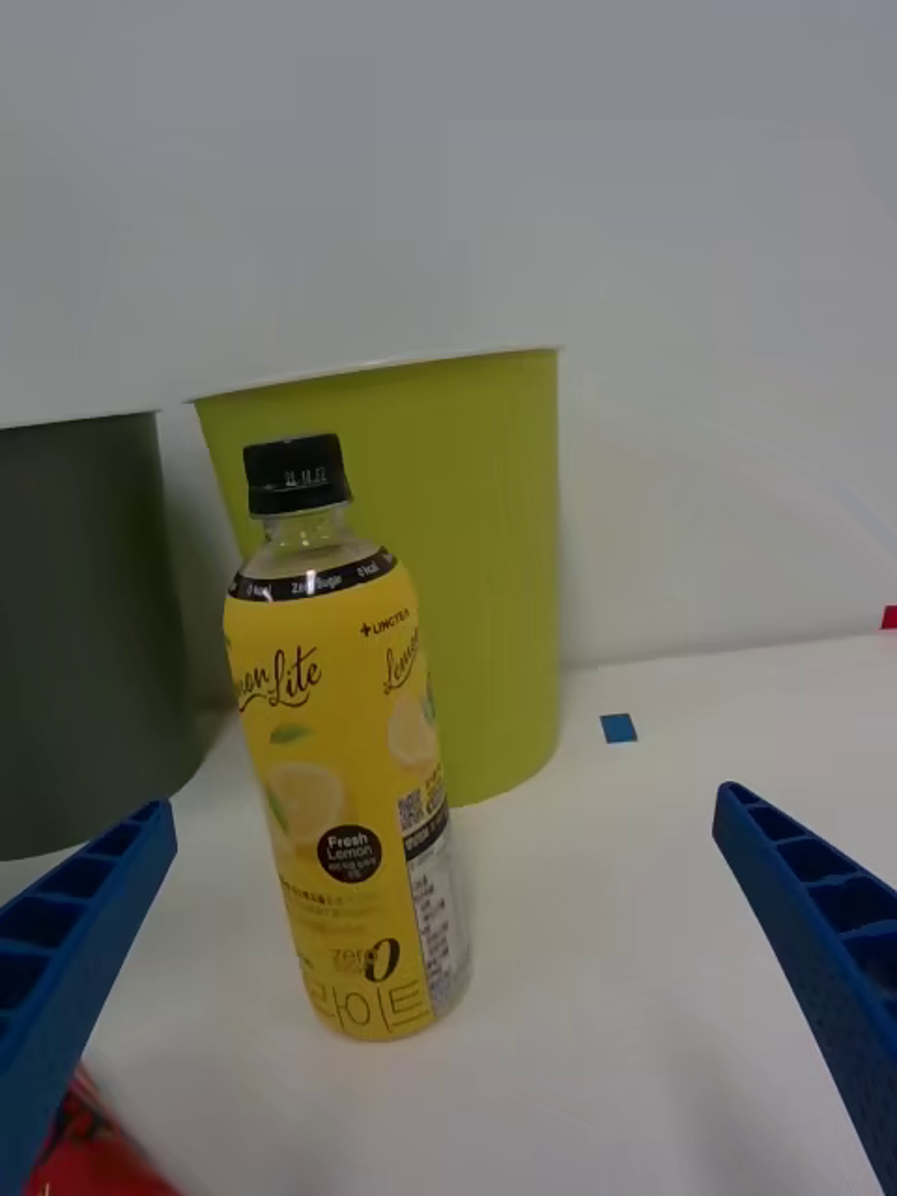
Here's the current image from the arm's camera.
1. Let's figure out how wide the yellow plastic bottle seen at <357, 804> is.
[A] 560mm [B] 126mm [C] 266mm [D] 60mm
[D]
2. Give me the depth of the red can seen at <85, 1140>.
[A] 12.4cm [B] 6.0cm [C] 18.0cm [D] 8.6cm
[C]
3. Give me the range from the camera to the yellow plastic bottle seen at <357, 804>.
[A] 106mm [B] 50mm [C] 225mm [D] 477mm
[C]
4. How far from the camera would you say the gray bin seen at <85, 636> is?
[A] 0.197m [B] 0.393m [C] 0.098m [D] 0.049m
[B]
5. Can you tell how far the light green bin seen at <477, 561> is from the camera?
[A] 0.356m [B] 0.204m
[A]
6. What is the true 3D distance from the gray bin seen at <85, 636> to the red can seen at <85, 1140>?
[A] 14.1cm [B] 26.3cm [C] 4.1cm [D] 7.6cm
[B]
